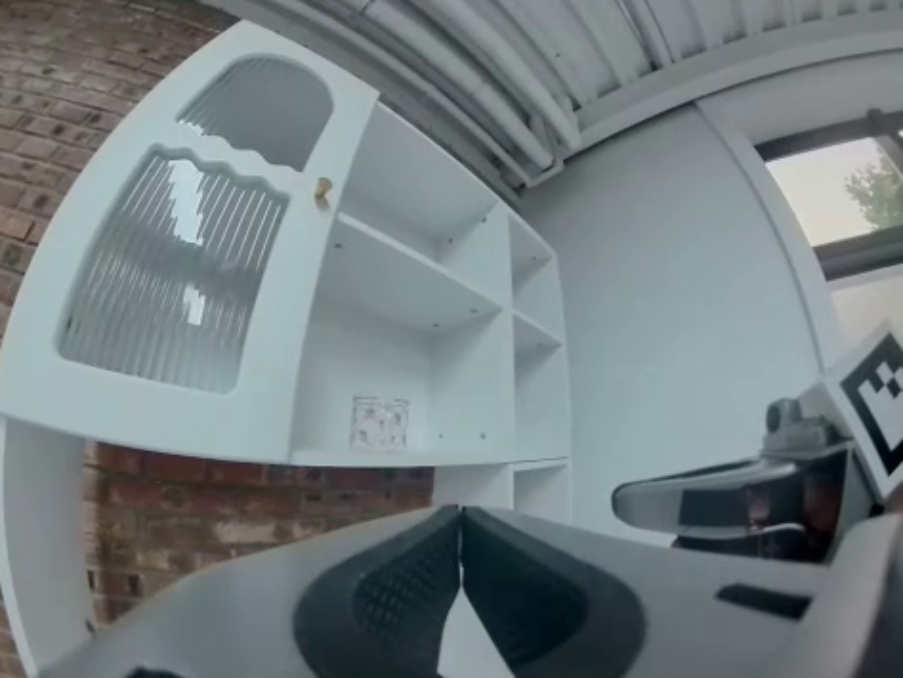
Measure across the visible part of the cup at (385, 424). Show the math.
Actual size ≈ 12.8 cm
Endpoints: (352, 423), (408, 426)
Size in the image = sqrt((408 - 352)^2 + (426 - 423)^2) = 56 px
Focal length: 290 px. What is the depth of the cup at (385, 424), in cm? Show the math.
Depth = focal length * actual size / size in the image = 290 * 12.8 / 56 = 66.3 cm
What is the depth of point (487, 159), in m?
1.37
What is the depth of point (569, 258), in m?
1.27
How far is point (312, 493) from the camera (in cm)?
55.5
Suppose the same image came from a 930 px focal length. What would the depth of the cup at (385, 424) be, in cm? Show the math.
Depth = focal length * actual size / size in the image = 930 * 12.8 / 56 = 212.6 cm
